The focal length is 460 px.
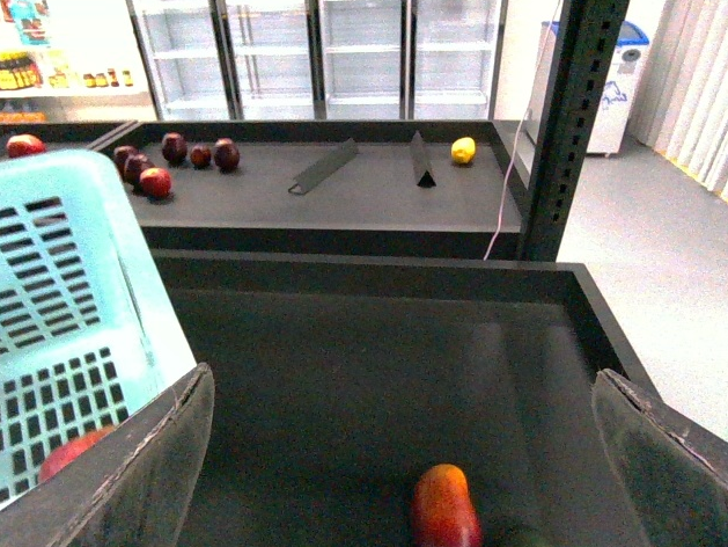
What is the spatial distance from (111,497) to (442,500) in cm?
45.1

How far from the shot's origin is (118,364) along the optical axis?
0.418 m

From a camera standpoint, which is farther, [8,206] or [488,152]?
[488,152]

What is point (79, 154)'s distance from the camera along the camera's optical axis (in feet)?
1.135

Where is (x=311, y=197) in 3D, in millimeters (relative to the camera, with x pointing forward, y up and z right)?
(1127, 184, -127)

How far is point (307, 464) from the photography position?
529 millimetres

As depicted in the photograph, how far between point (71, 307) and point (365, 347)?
1.325 feet

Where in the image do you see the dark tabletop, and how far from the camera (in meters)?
(343, 379), 0.648 meters

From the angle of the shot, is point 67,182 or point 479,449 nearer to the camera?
point 67,182

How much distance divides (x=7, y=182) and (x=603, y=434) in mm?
392

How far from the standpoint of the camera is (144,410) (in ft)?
0.264

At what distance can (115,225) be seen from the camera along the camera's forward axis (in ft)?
0.999

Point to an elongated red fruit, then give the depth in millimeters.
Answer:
(445,513), 444 millimeters

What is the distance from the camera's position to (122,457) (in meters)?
0.070

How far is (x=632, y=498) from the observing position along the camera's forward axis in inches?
3.39

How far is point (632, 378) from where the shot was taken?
1.878ft

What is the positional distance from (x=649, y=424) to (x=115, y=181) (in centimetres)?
36.2

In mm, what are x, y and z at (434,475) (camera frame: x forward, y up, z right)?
(485, -215, 75)

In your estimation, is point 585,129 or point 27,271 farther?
point 585,129
